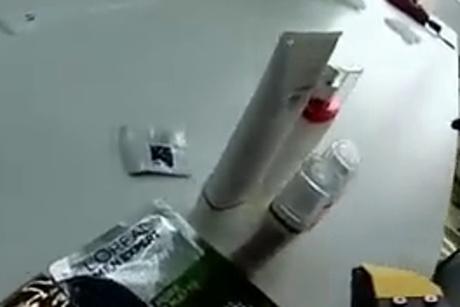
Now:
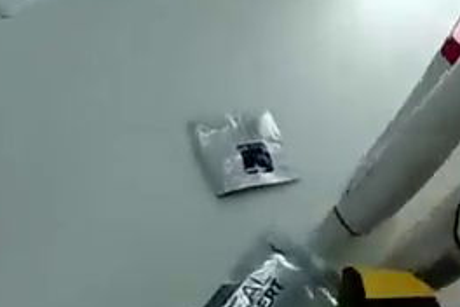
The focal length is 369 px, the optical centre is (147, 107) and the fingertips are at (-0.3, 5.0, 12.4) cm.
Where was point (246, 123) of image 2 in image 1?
[162, 133]
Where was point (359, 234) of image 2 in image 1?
[216, 207]
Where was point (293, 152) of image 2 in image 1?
[194, 161]
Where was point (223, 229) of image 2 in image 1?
[127, 193]
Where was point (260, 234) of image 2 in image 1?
[151, 201]
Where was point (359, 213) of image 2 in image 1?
[220, 195]
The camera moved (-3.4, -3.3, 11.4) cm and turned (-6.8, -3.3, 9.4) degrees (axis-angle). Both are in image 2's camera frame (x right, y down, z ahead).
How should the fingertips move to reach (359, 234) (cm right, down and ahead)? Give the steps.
Match in image 1: (216, 207)
Lens distortion: too large to triangulate
Depth by eye ~ 16.4 cm
Right of the camera ~ 11.3 cm
Down from the camera ~ 6.8 cm
Offset = (right, down, depth) - fingertips = (11.3, 6.8, 16.4) - (-0.3, 5.0, 12.4) = (11.6, 1.8, 4.0) cm
Between the fingers? no
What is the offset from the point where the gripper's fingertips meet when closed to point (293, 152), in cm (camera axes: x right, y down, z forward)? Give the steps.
Match in image 1: (194, 161)
Lens distortion: too large to triangulate
Depth by eye ~ 23.9 cm
Right of the camera ~ 10.0 cm
Down from the camera ~ 3.1 cm
Offset = (right, down, depth) - fingertips = (10.0, 3.1, 23.9) - (-0.3, 5.0, 12.4) = (10.3, -1.9, 11.5) cm
Between the fingers? no
